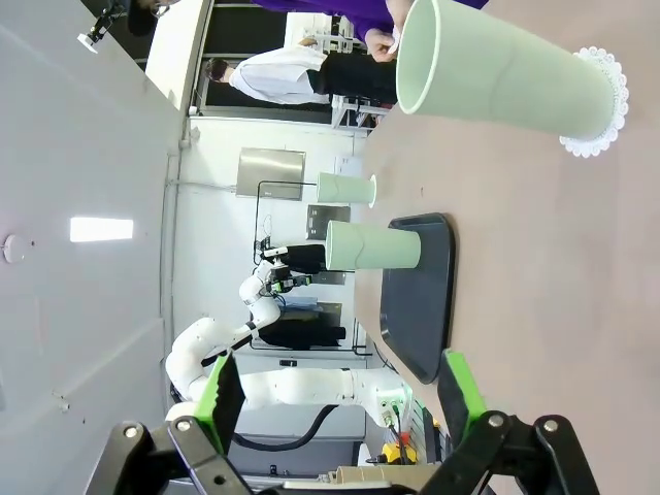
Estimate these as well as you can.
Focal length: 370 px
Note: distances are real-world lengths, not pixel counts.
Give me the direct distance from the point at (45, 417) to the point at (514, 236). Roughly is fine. ~272cm
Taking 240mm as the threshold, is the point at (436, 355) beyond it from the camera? yep
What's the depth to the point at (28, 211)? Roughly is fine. Looks like 171cm.
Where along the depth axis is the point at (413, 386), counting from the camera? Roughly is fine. Roughly 63cm.
